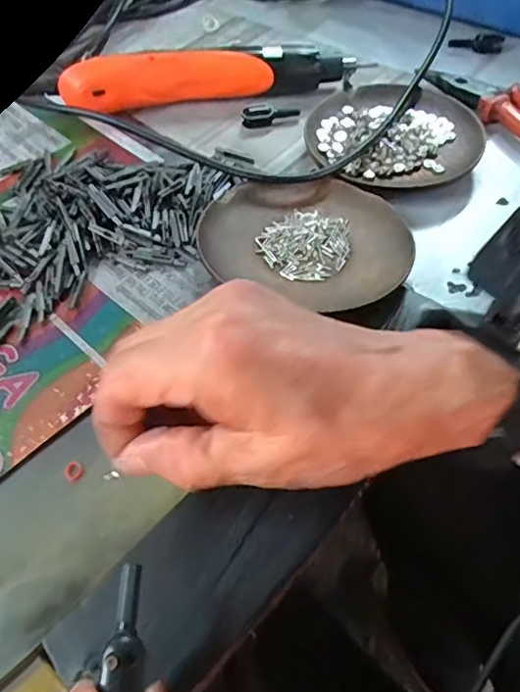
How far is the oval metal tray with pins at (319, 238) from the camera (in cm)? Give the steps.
Opposite edges: (205, 209), (410, 271)
Actual size across the line of sight ≈ 12.0 cm
Size in pixels = √((410 − 205)² + (271 − 209)²) = 214 px
Focal length ≈ 550 px
Depth = focal length × actual size ÷ size in pixels = 550 × 12.0 ÷ 214 = 30.8 cm
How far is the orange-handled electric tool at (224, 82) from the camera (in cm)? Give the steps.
Opposite edges: (56, 88), (356, 62)
Actual size across the line of sight ≈ 22.3 cm
Size in pixels = √((356 − 56)² + (88 − 62)²) = 301 px
Depth = focal length × actual size ÷ size in pixels = 550 × 22.3 ÷ 301 = 40.7 cm
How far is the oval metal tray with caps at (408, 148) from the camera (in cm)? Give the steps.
Opposite edges: (304, 136), (486, 136)
Actual size across the line of sight ≈ 12.4 cm
Size in pixels = 486 − 304 = 182 px
Depth = focal length × actual size ÷ size in pixels = 550 × 12.4 ÷ 182 = 37.5 cm
